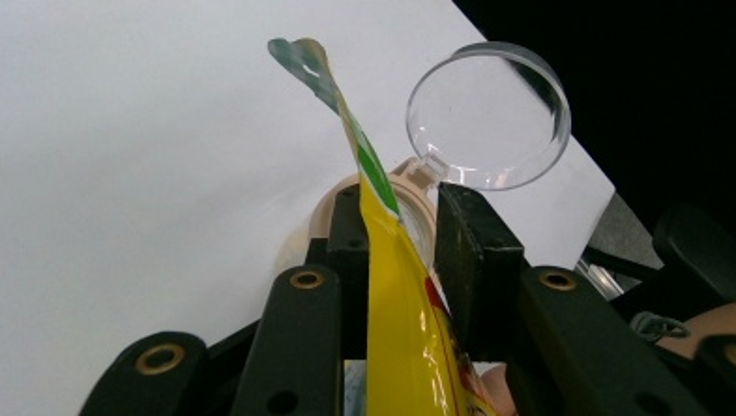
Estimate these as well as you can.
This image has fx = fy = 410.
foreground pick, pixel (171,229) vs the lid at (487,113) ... the lid at (487,113)
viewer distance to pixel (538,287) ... 7.2 centimetres
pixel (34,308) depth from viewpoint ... 21.9 centimetres
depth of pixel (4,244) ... 22.3 centimetres
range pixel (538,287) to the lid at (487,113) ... 15.0 centimetres
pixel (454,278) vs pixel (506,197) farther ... pixel (506,197)
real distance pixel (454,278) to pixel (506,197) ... 33.1 centimetres
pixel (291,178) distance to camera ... 31.0 centimetres
